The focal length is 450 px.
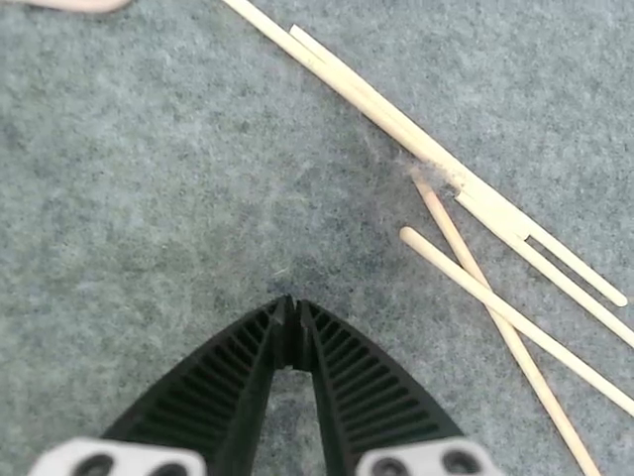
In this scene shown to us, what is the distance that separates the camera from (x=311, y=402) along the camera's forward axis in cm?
15.3

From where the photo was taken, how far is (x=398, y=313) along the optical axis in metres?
0.17

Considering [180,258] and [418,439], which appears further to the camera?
[180,258]

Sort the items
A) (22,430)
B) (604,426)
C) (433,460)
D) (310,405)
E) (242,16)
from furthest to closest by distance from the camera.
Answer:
(604,426), (242,16), (310,405), (22,430), (433,460)

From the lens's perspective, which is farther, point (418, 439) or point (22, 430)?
point (22, 430)

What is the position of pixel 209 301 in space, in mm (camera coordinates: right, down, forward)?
(-39, 21, 148)

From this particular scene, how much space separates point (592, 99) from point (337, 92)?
14.8 centimetres

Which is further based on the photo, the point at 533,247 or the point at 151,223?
the point at 533,247

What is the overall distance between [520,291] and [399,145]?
0.270 ft

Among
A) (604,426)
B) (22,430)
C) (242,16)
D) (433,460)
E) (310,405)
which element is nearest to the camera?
(433,460)

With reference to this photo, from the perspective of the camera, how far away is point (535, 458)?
0.18m

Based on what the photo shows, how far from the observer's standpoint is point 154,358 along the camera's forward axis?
13.9 centimetres

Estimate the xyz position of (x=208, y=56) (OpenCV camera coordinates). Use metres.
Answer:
(-0.044, -0.068, 0.167)

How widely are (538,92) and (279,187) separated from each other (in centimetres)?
14.6

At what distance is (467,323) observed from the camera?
0.596 ft

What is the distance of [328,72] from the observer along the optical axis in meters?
0.18

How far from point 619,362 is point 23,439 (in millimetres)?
235

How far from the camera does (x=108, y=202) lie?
0.14 m

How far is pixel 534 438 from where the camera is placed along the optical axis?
0.18 meters

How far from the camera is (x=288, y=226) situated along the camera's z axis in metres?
0.16

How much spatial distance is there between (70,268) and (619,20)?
12.34 inches

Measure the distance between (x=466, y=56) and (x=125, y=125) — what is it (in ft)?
0.51

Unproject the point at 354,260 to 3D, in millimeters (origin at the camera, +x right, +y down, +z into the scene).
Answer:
(10, 8, 169)
